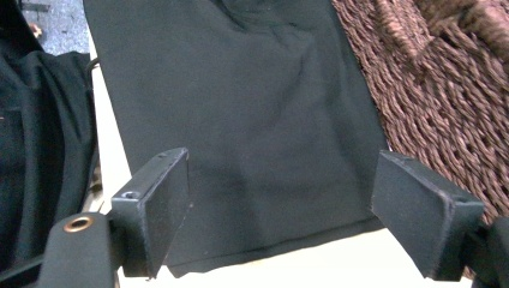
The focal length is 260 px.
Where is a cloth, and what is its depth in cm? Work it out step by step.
Position in the image: (235, 83)
Edges: (123, 145), (362, 77)
Span in pixels = sqrt((362 - 123)^2 + (145 - 77)^2) = 248 px
Real span ≈ 20.1 cm
Depth = focal length * real span / span in pixels = 260 * 20.1 / 248 = 21.1 cm
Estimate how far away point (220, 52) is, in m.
0.203
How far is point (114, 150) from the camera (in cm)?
21.6
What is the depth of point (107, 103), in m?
0.230
